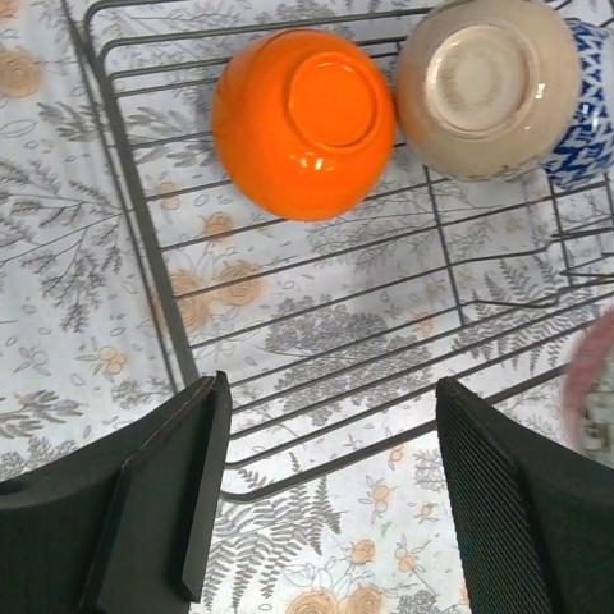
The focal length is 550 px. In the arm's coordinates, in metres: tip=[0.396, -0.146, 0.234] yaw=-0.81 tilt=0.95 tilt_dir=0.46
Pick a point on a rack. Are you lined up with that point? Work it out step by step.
Rack: at (340, 357)
Going straight down, the gripper lands at: (208, 347)
Error right in the picture: about 0.096 m
Error up in the picture: about -0.009 m
Picture right, in the arm's axes = (cos(yaw), sin(yaw)) = (cos(-0.81), sin(-0.81)) = (0.689, -0.724)
Picture up, in the arm's axes = (-sin(yaw), cos(yaw)) = (0.724, 0.689)
Move = error right * picture right + error up * picture up = 0.096 * (0.689, -0.724) + (-0.009) * (0.724, 0.689) = (0.060, -0.076) m
Goal = tip + move = (0.396, -0.146) + (0.060, -0.076) = (0.456, -0.222) m
Length of the move = sqrt(0.060^2 + (-0.076)^2) = 0.097 m
Lined up (within 0.02 m)? 0.097 >= 0.02, so no
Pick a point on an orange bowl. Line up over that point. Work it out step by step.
Orange bowl: at (302, 108)
Going straight down, the gripper lands at: (208, 347)
Error right in the picture: about 0.039 m
Error up in the picture: about 0.130 m
Picture right, in the arm's axes = (cos(yaw), sin(yaw)) = (cos(-0.81), sin(-0.81)) = (0.689, -0.724)
Picture up, in the arm's axes = (-sin(yaw), cos(yaw)) = (0.724, 0.689)
Move = error right * picture right + error up * picture up = 0.039 * (0.689, -0.724) + 0.130 * (0.724, 0.689) = (0.121, 0.061) m
Goal = tip + move = (0.396, -0.146) + (0.121, 0.061) = (0.517, -0.085) m
Length of the move = sqrt(0.121^2 + 0.061^2) = 0.136 m
Already lined up (within 0.02 m)? 0.136 >= 0.02, so no
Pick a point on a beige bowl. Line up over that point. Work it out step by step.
Beige bowl: at (488, 69)
Going straight down, the gripper lands at: (208, 347)
Error right in the picture: about 0.132 m
Error up in the picture: about 0.153 m
Picture right, in the arm's axes = (cos(yaw), sin(yaw)) = (cos(-0.81), sin(-0.81)) = (0.689, -0.724)
Picture up, in the arm's axes = (-sin(yaw), cos(yaw)) = (0.724, 0.689)
Move = error right * picture right + error up * picture up = 0.132 * (0.689, -0.724) + 0.153 * (0.724, 0.689) = (0.202, 0.010) m
Goal = tip + move = (0.396, -0.146) + (0.202, 0.010) = (0.598, -0.136) m
Length of the move = sqrt(0.202^2 + 0.010^2) = 0.202 m
Already lined up (within 0.02 m)? 0.202 >= 0.02, so no
